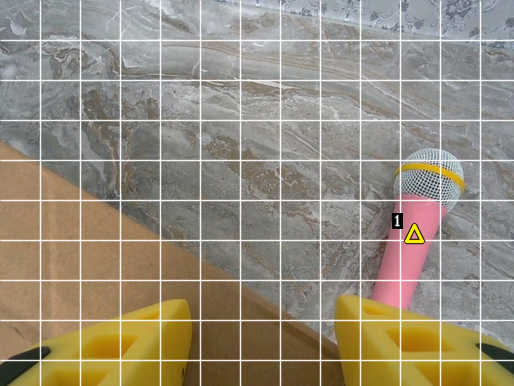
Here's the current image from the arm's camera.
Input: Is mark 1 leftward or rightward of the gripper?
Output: Right
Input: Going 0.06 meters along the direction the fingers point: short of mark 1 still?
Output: Yes
